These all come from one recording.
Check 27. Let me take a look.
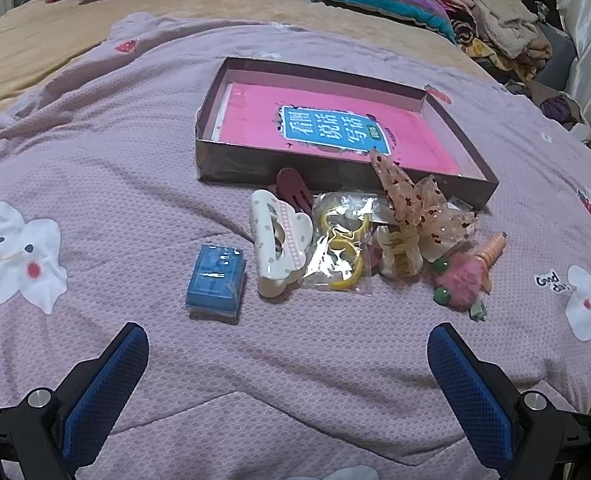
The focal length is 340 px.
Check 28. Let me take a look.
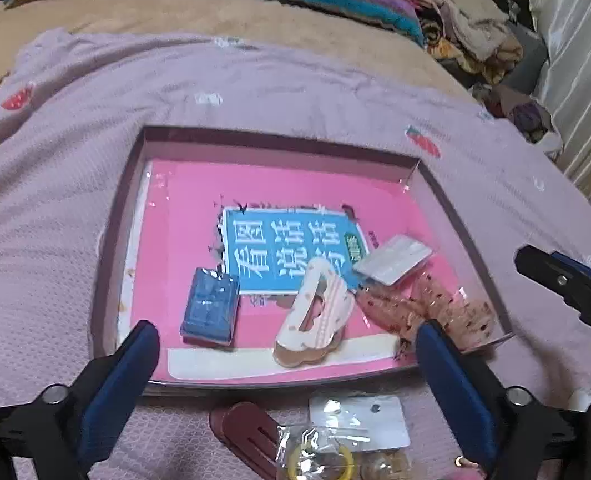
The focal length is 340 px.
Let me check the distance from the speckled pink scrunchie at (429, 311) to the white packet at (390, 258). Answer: ~0.057 meters
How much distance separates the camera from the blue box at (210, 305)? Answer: ~0.199 meters
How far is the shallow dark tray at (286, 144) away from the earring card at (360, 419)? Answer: ~0.252 meters
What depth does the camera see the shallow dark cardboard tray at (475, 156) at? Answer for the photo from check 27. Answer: ~0.356 meters
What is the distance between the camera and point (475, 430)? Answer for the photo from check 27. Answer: ~0.071 meters
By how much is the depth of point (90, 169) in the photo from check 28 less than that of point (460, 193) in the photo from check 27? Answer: 0.055 meters
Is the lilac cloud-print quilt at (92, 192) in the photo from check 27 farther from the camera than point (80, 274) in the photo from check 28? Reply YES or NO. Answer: YES
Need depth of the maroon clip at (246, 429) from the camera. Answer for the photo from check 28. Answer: ~0.164 meters
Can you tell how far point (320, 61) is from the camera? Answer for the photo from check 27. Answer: ~0.535 meters
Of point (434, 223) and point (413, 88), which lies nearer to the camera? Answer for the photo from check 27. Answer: Point (434, 223)
